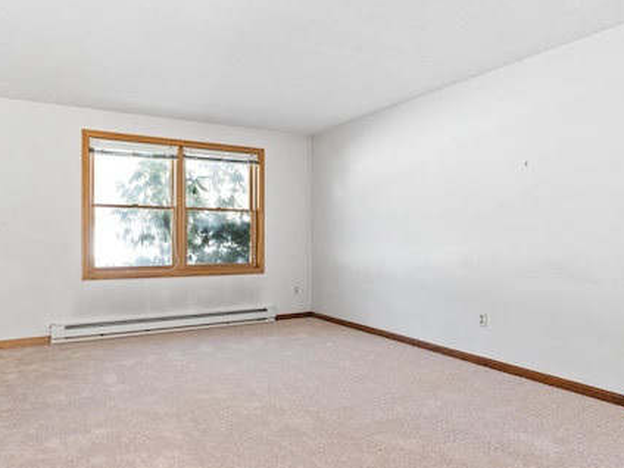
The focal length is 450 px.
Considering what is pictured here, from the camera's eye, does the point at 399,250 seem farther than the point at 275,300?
No

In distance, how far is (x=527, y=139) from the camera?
3.70 m

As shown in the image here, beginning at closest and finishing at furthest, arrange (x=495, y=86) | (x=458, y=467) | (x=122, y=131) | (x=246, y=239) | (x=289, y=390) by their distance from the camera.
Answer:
(x=458, y=467), (x=289, y=390), (x=495, y=86), (x=122, y=131), (x=246, y=239)

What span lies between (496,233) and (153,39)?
3.02 m

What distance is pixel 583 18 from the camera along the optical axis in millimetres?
3062

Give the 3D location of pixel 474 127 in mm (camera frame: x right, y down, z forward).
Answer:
(1356, -907, 4086)

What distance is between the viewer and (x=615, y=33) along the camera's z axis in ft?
10.5

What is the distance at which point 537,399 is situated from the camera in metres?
3.19

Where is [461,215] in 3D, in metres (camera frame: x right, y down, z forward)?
(1.28, -0.16, 4.19)

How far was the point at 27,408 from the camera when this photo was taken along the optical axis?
8.50 feet

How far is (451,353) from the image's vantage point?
4235mm

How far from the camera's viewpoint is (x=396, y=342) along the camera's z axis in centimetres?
472

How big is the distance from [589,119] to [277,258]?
11.8ft

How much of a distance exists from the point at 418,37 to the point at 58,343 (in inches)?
163

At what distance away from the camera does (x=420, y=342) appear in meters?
4.54

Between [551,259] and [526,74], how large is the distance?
55.7 inches

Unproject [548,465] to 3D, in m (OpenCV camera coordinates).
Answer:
(1.08, 1.08, 2.25)

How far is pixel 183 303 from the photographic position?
5100 millimetres

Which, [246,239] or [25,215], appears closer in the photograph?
[25,215]

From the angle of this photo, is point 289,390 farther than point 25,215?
No

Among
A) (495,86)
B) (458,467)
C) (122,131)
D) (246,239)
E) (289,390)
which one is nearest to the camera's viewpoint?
(458,467)

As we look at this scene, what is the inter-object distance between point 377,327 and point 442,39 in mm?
2958

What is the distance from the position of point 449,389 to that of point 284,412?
4.15ft
